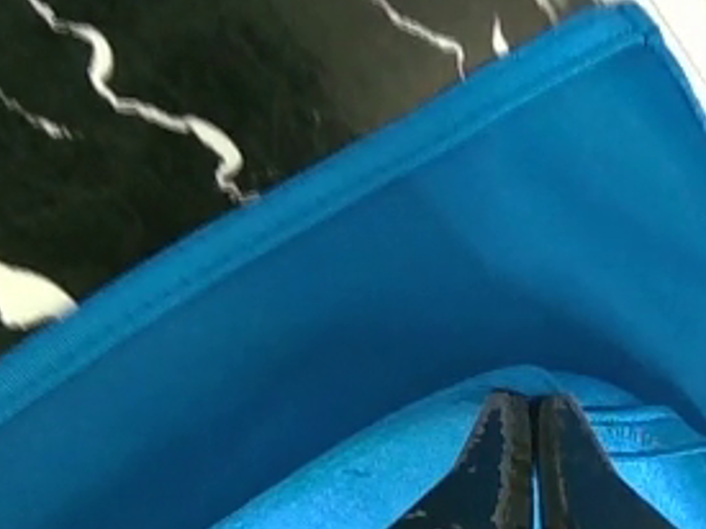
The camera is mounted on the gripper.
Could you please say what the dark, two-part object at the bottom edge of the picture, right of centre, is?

It is the pair of gripper fingers.

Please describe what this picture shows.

A blue fabric item with stitched edges lies on a dark, glossy surface with pale streaks, with the dark tips of a gripper at the bottom of the view.

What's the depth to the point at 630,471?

0.186 metres

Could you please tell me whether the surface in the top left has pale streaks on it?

Yes, it does.

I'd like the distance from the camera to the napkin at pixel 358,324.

0.177 metres

